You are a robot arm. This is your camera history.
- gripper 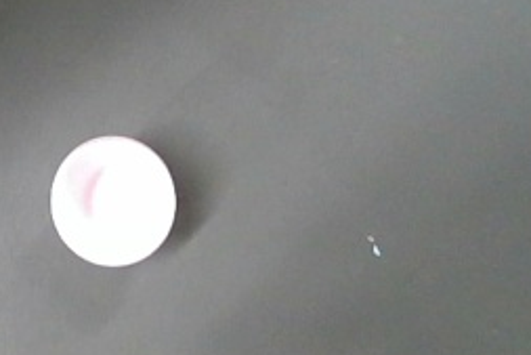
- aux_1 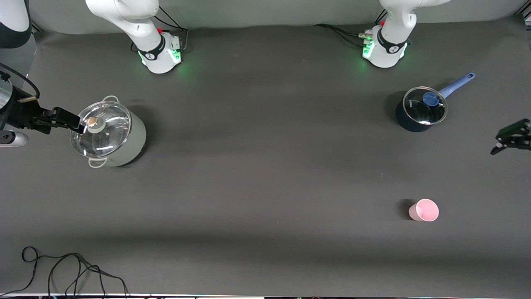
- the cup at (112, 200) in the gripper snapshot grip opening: 3.0 inches
